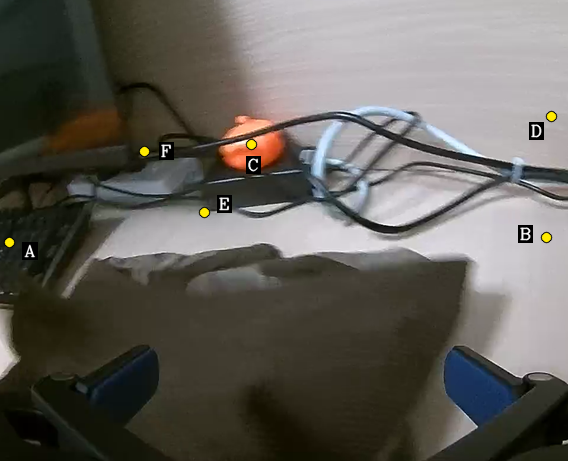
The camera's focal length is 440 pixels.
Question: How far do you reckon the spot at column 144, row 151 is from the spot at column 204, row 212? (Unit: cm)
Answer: About 13.8 centimeters

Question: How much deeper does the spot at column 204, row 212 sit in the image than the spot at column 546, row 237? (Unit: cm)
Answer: About 14.8 centimeters

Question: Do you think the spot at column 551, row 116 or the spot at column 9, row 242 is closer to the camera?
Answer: The spot at column 551, row 116

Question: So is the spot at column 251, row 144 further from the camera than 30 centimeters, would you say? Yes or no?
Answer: Yes

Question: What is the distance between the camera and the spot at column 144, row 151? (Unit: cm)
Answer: About 50.3 centimeters

